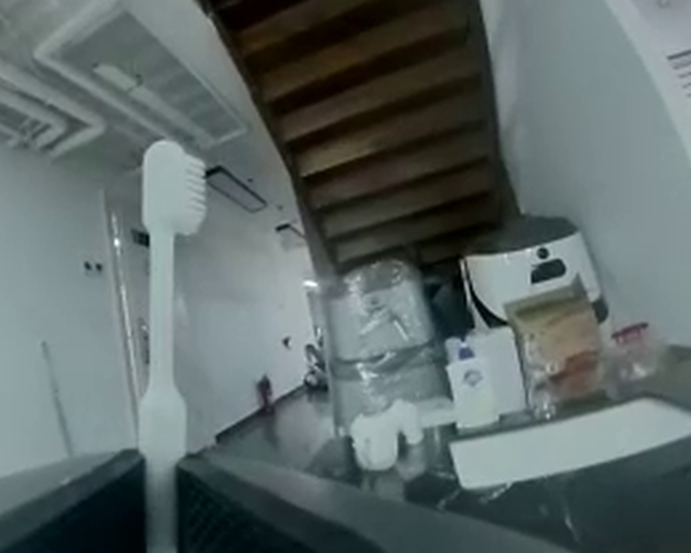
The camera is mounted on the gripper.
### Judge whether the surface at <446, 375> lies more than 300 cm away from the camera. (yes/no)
No.

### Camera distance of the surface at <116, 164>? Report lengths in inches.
About 104.3 in.

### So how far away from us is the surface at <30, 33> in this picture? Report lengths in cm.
About 138.7 cm.

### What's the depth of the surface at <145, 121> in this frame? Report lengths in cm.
About 213.1 cm.

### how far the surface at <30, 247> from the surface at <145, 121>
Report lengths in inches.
About 41.1 in.

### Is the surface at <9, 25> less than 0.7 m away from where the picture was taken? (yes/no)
No.

